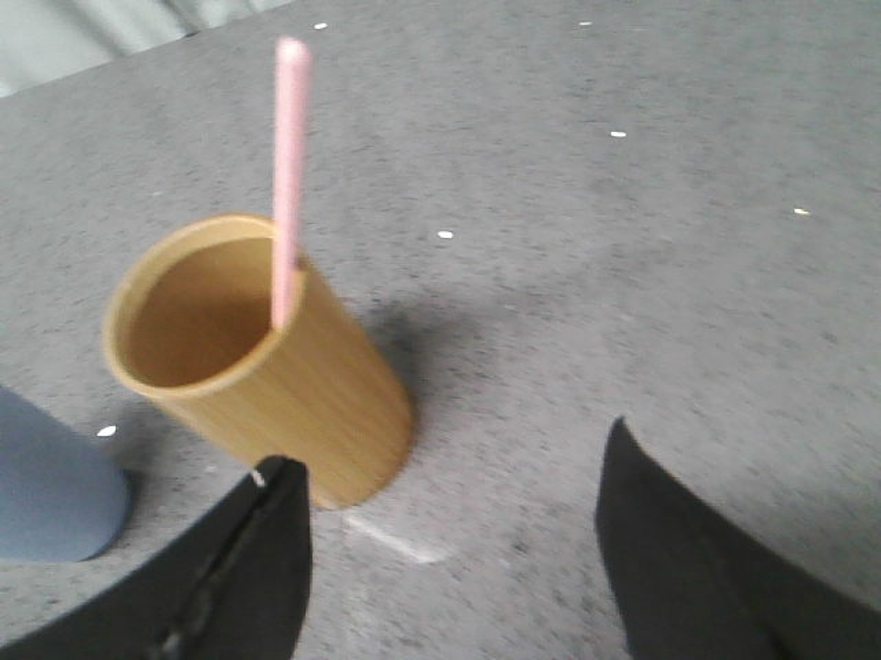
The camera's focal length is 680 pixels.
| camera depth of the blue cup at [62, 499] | 32 centimeters |
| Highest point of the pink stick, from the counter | 21 centimeters |
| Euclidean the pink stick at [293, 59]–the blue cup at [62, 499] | 26 centimeters |
